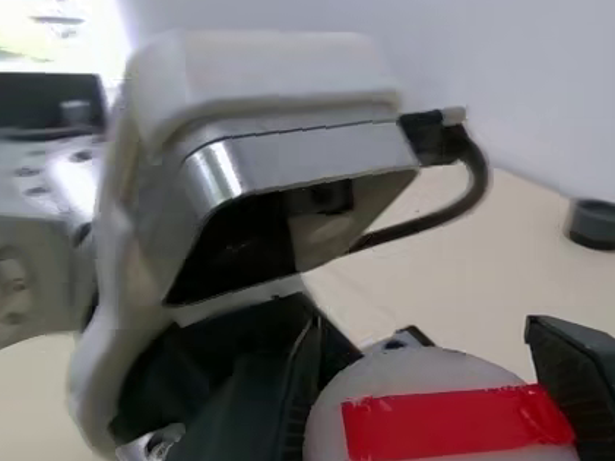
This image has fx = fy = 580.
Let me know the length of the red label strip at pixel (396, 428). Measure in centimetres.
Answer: Approximately 3.0cm.
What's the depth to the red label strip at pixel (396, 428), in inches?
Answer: Approximately 3.0in.
